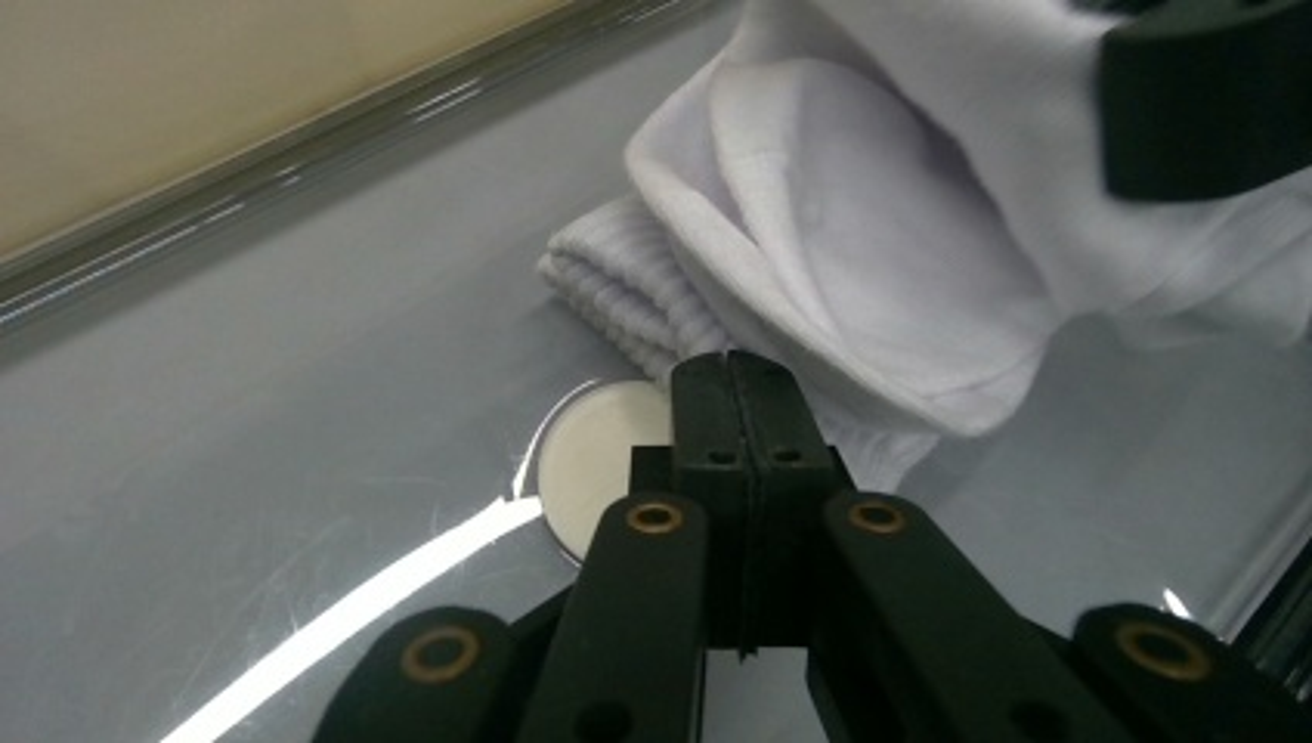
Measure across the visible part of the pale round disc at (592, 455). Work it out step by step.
Actual span ~ 3.1 cm
Opposite edges: (545, 518), (648, 383)
Span in the image = sqrt((648 - 545)**2 + (518 - 383)**2) = 170 px
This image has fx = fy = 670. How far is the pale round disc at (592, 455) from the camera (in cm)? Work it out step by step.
Depth = focal length * actual span / span in the image = 670 * 3.1 / 170 = 12.2 cm
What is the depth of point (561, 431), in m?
0.12
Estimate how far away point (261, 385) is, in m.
0.12
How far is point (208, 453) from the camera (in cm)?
11.9
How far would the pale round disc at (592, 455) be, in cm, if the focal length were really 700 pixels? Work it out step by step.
Depth = focal length * actual span / span in the image = 700 * 3.1 / 170 = 12.8 cm
